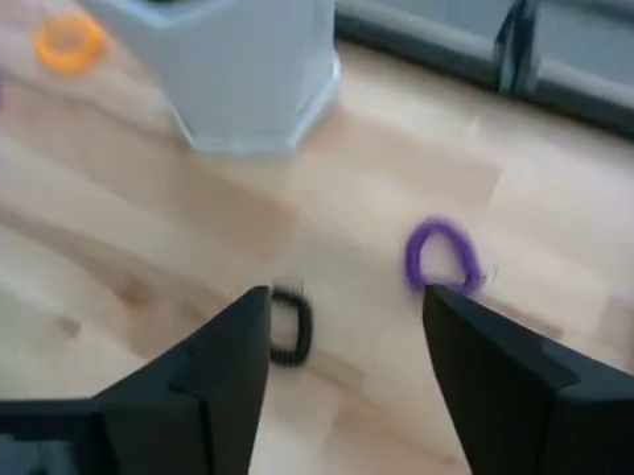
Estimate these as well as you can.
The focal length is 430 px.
The end effector points straight at the orange spring keychain at 71,37 after shifting 215 millimetres left and 85 millimetres up.
For the jaws to point directly at the black spring keychain at 292,358, the camera frame direction is down.
The gap between the jaw tips and the purple keychain at 436,224 is about 193 millimetres.
Depth-wise, along the approach, the orange spring keychain at 71,37 lies in front of the fingers by 296 millimetres.
Relative to the end effector, the black spring keychain at 292,358 falls on the left.
